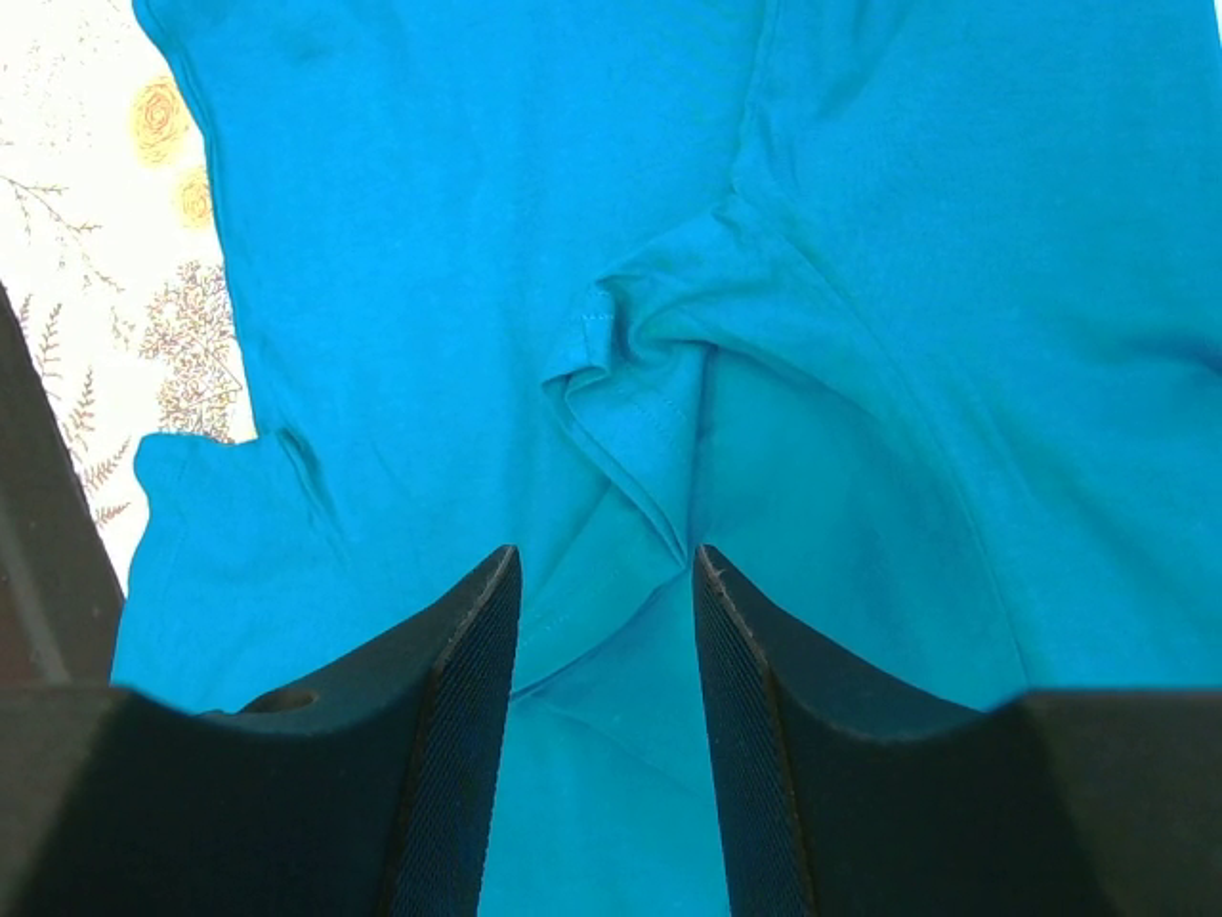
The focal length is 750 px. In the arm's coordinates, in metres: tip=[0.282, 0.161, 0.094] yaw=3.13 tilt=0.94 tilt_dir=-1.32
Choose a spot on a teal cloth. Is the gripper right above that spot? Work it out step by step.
Teal cloth: at (833, 291)
Going straight down, the gripper lands at: (684, 540)
Offset right in the image ≈ 0.039 m
Offset up in the image ≈ 0.070 m
Image right, in the arm's axes = (cos(yaw), sin(yaw)) = (cos(3.13), sin(3.13)) = (-1.000, 0.012)
Image up, in the arm's axes = (-sin(yaw), cos(yaw)) = (-0.012, -1.000)
Move = offset right × image right + offset up × image up = 0.039 × (-1.000, 0.012) + 0.070 × (-0.012, -1.000) = (-0.040, -0.070) m
New position = tip + move = (0.282, 0.161) + (-0.040, -0.070) = (0.242, 0.091) m
Distance to move = √((-0.040)² + (-0.070)²) = 0.081 m
Lined up (within 0.02 m)? 0.081 ≥ 0.02, so no
